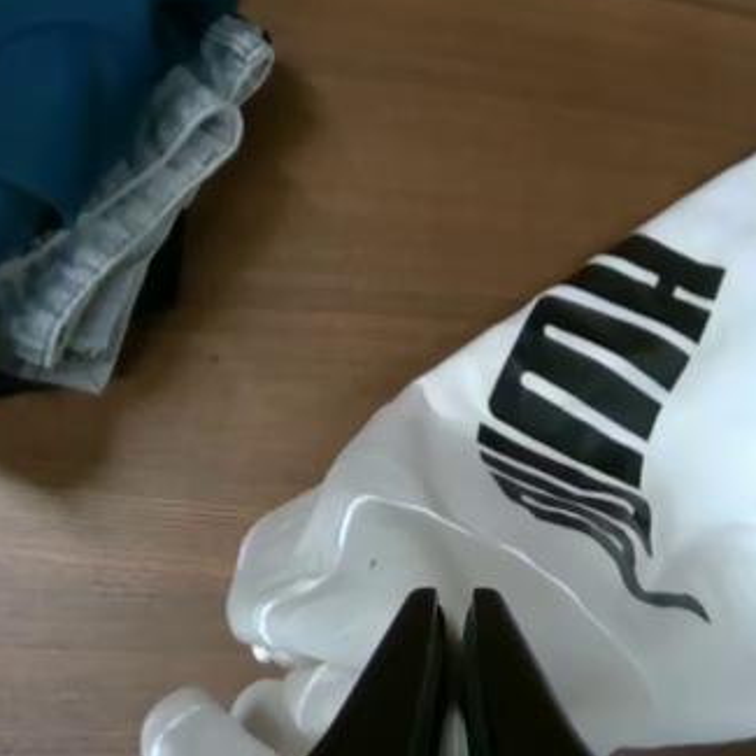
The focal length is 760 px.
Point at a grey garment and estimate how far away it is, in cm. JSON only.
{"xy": [54, 301], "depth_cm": 28.0}
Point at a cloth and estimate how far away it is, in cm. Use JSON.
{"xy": [731, 457], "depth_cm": 36.0}
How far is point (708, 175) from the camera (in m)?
0.448
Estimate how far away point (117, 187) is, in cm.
30.3
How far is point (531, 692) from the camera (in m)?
0.067
